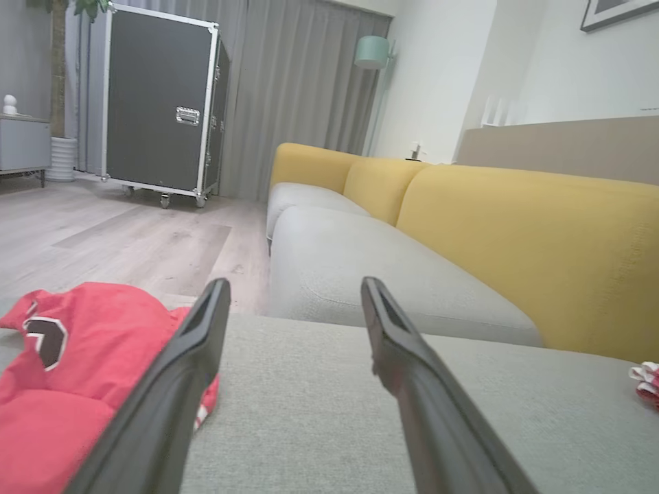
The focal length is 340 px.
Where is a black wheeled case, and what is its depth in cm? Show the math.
Location: (163, 103)
Endpoints: (106, 103), (214, 114)
Apparent size = √((214 - 106)² + (114 - 103)²) = 109 px
Physical size ≈ 73.8 cm
Depth = focal length × physical size / apparent size = 340 × 73.8 / 109 = 230.2 cm
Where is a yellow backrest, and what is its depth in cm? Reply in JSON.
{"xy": [539, 248], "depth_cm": 82.7}
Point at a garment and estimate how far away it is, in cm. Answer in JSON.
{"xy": [79, 357], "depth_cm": 25.0}
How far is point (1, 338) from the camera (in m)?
0.315
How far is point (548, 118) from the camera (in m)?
1.551
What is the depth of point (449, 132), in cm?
191.1
